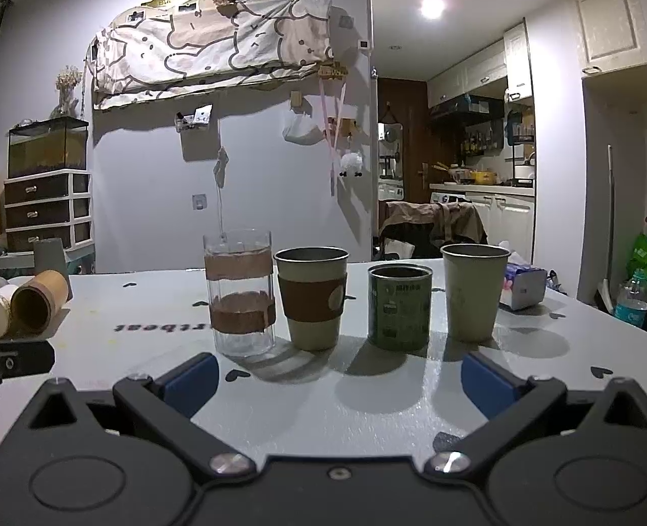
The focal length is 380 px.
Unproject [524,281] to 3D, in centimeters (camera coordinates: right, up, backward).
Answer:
(27.9, -2.6, -47.4)

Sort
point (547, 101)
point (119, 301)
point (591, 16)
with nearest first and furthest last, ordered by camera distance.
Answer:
point (119, 301)
point (591, 16)
point (547, 101)

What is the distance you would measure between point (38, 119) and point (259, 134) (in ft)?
3.28

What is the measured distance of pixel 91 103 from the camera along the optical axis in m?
1.20

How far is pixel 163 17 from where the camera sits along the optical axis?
1157 mm

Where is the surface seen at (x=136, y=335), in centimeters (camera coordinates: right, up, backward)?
(-24.2, -9.3, -43.9)

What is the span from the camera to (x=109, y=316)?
1.668ft

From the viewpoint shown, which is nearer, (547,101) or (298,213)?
(298,213)

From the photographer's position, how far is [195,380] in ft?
0.37

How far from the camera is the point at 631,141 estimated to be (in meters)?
1.40

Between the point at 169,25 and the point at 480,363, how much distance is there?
156.2 centimetres

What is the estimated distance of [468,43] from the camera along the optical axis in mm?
2192

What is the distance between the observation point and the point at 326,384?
33.1cm

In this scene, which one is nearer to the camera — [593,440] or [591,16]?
[593,440]

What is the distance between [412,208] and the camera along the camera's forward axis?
4.579 feet

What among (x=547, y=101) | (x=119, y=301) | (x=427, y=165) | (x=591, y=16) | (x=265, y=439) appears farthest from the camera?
(x=427, y=165)

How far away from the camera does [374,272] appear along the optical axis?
0.42 meters

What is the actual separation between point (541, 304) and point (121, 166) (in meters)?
1.42

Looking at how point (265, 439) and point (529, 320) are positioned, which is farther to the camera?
point (529, 320)

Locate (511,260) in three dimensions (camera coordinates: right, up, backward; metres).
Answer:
(0.275, 0.004, -0.506)

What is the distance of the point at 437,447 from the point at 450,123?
3.52m

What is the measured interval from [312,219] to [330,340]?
1.03 meters

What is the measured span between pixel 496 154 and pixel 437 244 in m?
2.01
